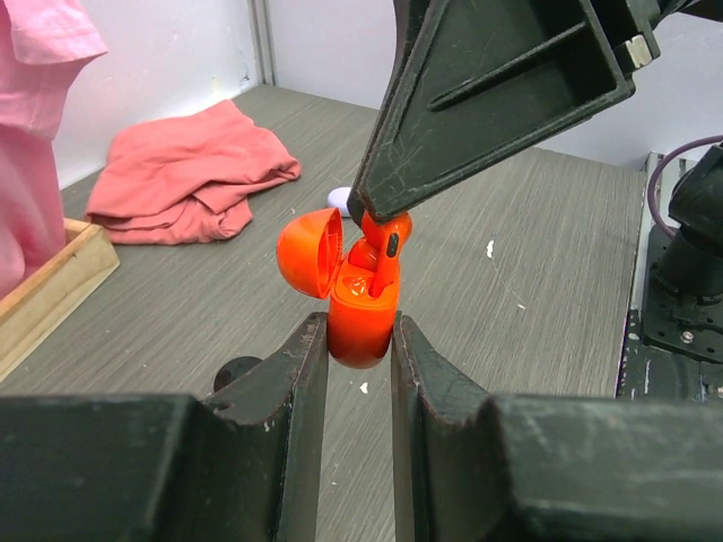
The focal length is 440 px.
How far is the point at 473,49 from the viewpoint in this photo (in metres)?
0.13

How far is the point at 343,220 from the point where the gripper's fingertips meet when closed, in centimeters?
40.8

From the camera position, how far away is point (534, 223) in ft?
1.80

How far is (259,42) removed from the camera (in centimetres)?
86.6

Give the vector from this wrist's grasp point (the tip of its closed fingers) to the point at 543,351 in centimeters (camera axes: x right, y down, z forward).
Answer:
(17.0, 5.6, 25.6)

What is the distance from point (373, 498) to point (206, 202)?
1.291 ft

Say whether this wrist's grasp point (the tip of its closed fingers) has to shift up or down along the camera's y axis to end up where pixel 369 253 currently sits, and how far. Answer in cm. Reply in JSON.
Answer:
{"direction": "up", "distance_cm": 2.3}

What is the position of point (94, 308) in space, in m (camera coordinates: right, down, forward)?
(-0.268, 0.036, 0.441)

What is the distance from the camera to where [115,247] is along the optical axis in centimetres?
50.9

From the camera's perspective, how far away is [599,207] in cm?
57.5

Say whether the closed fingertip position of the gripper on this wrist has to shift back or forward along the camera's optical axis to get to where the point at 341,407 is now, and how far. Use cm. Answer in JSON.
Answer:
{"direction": "forward", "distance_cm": 21.4}

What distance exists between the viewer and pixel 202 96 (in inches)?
31.37

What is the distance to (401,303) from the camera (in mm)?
449

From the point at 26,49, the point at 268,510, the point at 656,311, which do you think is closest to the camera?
the point at 268,510

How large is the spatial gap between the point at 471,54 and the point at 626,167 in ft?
2.08

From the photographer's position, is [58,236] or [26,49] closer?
[26,49]

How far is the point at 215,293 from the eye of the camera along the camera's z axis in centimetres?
45.8

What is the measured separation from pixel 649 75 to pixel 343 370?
599mm

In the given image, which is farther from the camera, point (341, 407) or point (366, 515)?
point (341, 407)

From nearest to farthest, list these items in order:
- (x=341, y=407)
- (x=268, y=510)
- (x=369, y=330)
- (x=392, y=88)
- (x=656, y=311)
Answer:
(x=268, y=510) < (x=369, y=330) < (x=392, y=88) < (x=341, y=407) < (x=656, y=311)

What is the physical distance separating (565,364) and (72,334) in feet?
1.50

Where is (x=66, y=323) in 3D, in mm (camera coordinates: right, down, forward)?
(-287, 49, 425)

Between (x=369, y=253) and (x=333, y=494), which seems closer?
(x=369, y=253)

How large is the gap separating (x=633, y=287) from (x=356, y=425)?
0.33 meters

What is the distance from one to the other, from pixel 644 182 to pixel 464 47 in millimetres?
613

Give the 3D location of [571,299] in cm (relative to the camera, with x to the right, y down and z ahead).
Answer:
(21.5, 2.8, 45.4)

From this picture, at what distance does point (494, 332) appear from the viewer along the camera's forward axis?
42.2 centimetres
